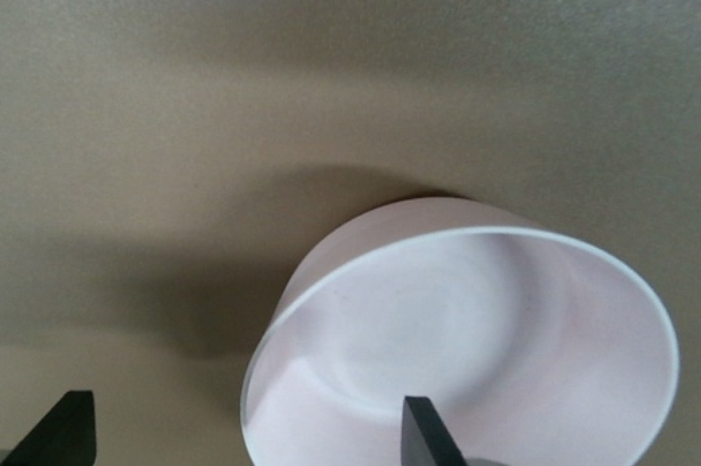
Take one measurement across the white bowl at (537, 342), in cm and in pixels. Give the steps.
Actual size ≈ 11.9 cm
Edges: (242, 398), (669, 320)
Size in pixels = √((669 − 242)² + (398 − 320)²) = 434 px
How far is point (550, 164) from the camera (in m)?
0.164
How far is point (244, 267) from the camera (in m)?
0.180
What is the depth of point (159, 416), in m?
0.210
